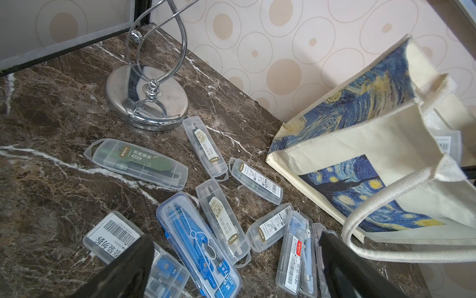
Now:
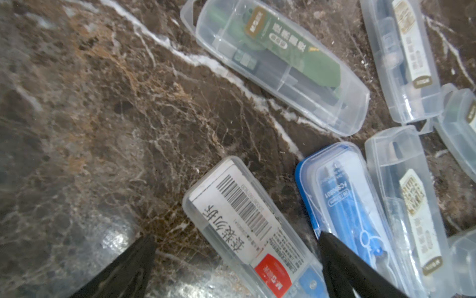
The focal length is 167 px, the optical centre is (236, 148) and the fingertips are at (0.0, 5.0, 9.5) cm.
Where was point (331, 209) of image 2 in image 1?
[172, 223]
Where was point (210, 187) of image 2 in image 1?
[99, 228]
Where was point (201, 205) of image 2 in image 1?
[94, 237]
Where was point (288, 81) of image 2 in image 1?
[144, 172]
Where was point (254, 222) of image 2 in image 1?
[126, 239]
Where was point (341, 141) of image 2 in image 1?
[178, 192]
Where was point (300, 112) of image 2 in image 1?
[156, 183]
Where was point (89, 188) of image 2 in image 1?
[15, 252]
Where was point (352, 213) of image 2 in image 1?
[184, 223]
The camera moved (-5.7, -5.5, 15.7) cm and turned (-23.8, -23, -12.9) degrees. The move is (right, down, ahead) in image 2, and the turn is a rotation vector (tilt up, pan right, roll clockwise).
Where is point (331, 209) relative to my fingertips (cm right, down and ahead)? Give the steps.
Same point in image 1: (172, 223)
Lens distortion: small
Corrected for the turn = (172, 223) rotated by (23.8, 23, 12.9) degrees = (239, 140)
Parallax in x = 239 − 331 = -92 px
Pixels from centre = 239 − 236 = 3 px
Depth = (focal length × move right − pixels from centre × move ahead) ÷ parallax = (167 × (-5.7) − 3 × 15.7) ÷ (-92) = (-951.9 − 47.1) ÷ (-92) = -999 ÷ (-92) = 10.9 cm
Right of the camera ≈ 6.2 cm
Down from the camera ≈ 3.7 cm
From the fingertips = (right, down, depth) − fingertips = (6.2, 3.7, 10.9) − (0.0, 5.0, 9.5) = (6.2, -1.3, 1.4) cm
If I closed now, would that point be between the fingertips? no
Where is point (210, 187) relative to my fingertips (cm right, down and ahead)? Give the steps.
Same point in image 1: (99, 228)
Lens distortion: small, but non-square pixels can throw off triangulation
Estimated depth ≈ 9.1 cm
Right of the camera = (x − centre x) × depth ÷ focal length = (210 − 236) × 9.1 ÷ 167 = -1.4 cm
Down from the camera = (y − centre y) × depth ÷ focal length = (187 − 148) × 9.1 ÷ 167 = 2.1 cm
From the fingertips = (right, down, depth) − fingertips = (-1.4, 2.1, 9.1) − (0.0, 5.0, 9.5) = (-1.4, -2.9, -0.4) cm
If I closed now, would that point be between the fingertips? no
